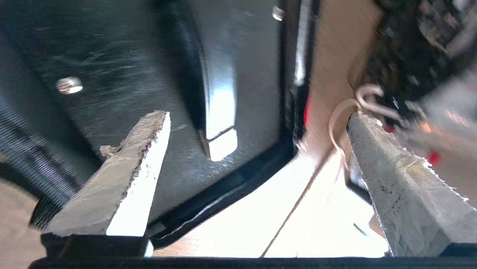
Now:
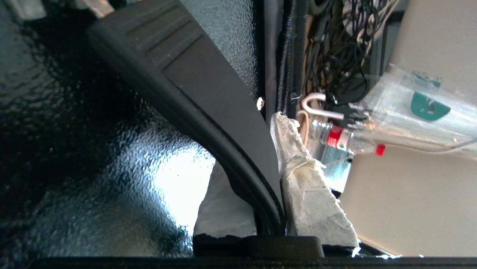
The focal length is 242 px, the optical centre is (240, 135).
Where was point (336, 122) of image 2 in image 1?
[390, 121]
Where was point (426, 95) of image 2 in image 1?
out of view
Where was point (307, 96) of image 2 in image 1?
[361, 88]
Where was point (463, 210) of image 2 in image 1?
out of view
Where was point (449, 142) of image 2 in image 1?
out of view
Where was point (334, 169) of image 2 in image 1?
hidden
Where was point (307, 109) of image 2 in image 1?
[362, 102]
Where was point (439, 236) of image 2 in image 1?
out of view
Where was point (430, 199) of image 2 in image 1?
out of view
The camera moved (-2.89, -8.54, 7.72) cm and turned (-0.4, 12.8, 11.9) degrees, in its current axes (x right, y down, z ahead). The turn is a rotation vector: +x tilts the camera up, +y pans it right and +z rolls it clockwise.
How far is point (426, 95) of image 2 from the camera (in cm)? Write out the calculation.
Match in image 1: out of view, so can't triangulate
Depth: about 62.6 cm
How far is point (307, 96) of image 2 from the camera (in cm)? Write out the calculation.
Match in image 1: (361, 88)
Lens distortion: small
With the camera's turn undone = (361, 88) rotated by (0.4, -12.8, -11.9) degrees = (289, 73)
Shift in y = 73 - 96 = -23 px
Pixels from centre = 73 - 135 = -62 px
Depth = (focal length * move down - pixels from centre * move ahead) / shift = (242 * (-8.54) - (-62) * 7.72) / (-23) = (-2066.68 - (-478.64)) / (-23) = -1588.04 / (-23) = 69.0 cm
